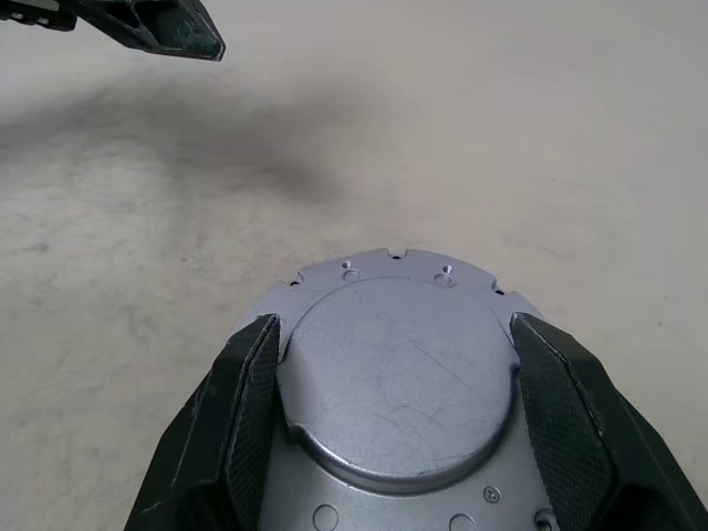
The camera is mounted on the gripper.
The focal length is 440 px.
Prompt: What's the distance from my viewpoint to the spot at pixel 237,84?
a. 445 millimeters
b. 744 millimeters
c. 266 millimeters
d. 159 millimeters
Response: c

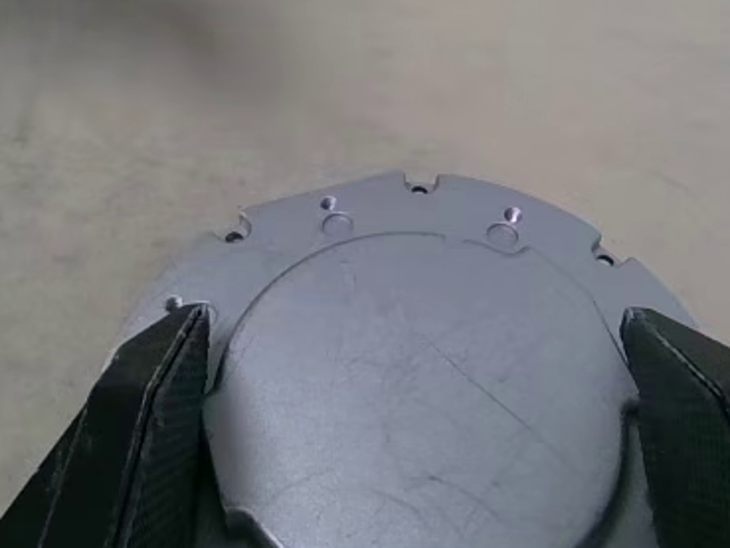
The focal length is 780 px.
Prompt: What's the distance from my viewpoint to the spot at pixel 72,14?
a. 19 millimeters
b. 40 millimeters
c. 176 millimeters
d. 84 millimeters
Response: c

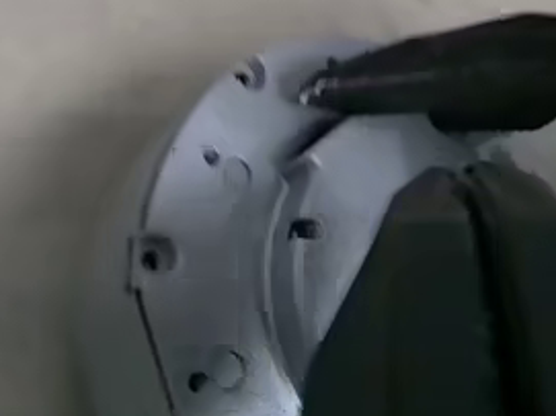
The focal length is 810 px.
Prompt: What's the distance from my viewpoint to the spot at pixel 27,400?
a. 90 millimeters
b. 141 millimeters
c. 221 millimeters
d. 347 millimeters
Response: b

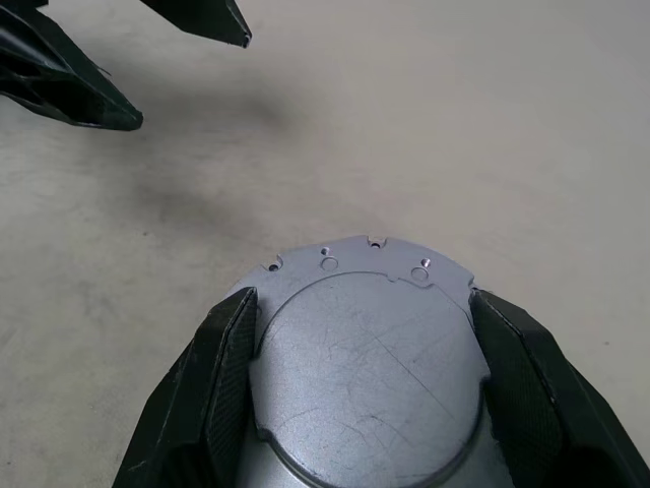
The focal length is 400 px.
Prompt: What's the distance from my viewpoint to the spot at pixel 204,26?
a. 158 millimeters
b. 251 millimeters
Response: a

